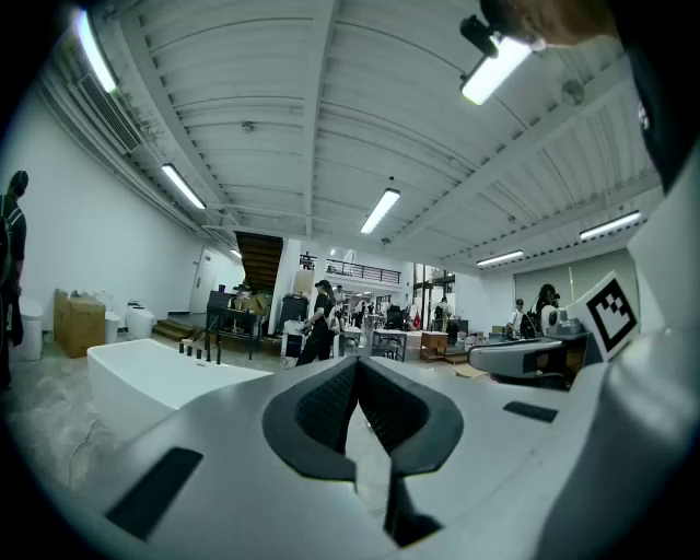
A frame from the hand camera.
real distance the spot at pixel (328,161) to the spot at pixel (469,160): 164 cm
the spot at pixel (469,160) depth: 138 cm
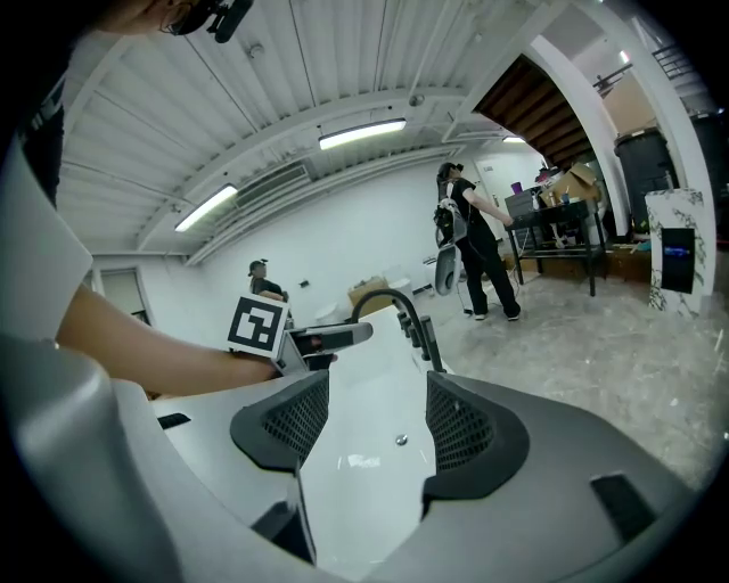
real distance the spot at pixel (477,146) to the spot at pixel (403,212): 267 cm
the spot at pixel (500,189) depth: 323 cm
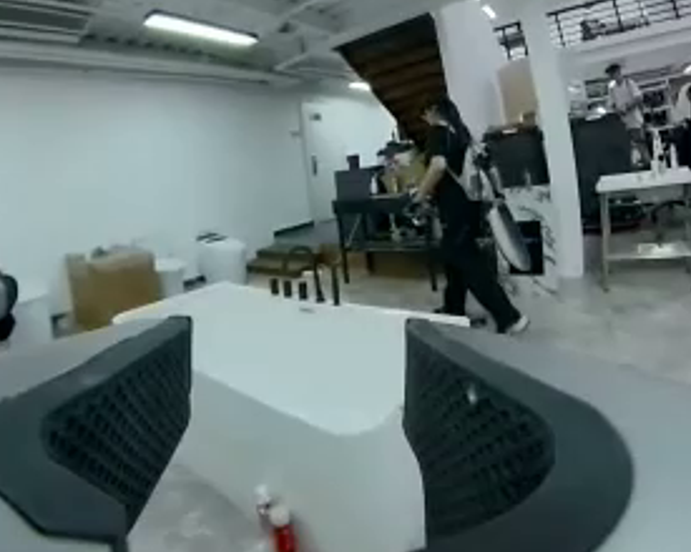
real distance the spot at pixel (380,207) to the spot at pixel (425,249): 57 cm
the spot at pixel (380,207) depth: 350 cm
